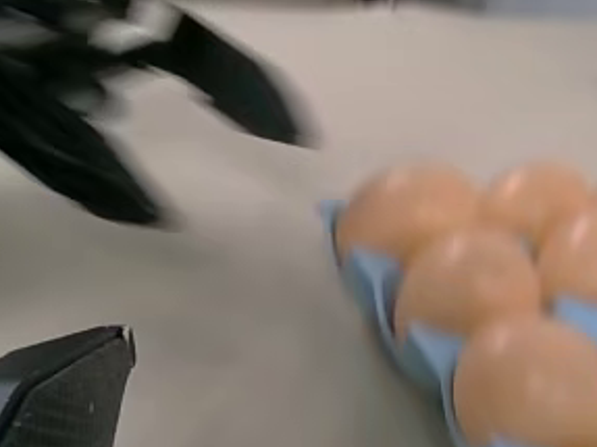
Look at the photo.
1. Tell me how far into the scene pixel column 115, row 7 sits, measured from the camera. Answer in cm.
about 29.4 centimeters
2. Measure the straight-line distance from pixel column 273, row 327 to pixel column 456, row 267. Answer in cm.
about 7.3 centimeters
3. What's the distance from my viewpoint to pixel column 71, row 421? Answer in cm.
about 8.3 centimeters
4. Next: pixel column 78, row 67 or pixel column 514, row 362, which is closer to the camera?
pixel column 514, row 362
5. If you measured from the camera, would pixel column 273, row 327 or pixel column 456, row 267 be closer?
pixel column 456, row 267
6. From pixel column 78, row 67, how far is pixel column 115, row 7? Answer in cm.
about 2.5 centimeters
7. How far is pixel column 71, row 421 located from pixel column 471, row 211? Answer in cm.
about 23.3 centimeters
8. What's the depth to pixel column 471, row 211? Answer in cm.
about 29.8 centimeters
